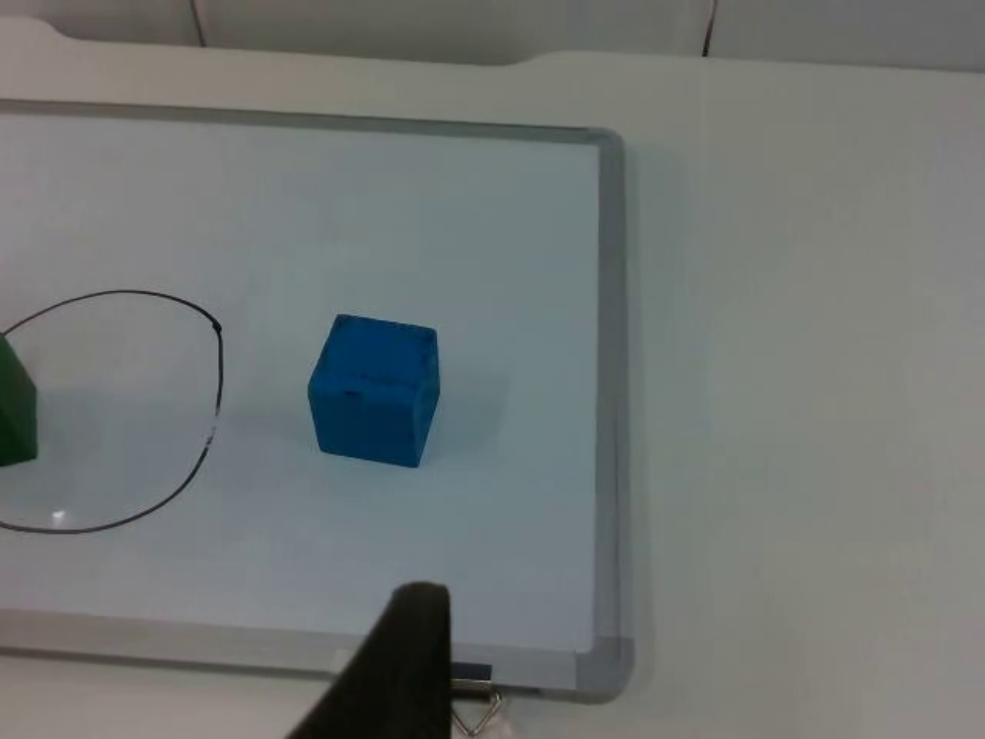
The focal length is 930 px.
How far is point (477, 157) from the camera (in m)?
0.620
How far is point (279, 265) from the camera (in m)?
0.553
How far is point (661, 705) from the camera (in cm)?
38.9
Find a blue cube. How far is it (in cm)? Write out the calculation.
Pixel: (374, 388)
Edges: (362, 457), (385, 320)
Apparent size = √((385 - 362)² + (457 - 320)²) = 139 px
True size ≈ 6.8 cm
Depth = focal length · true size / apparent size = 930 · 6.8 / 139 = 45.5 cm
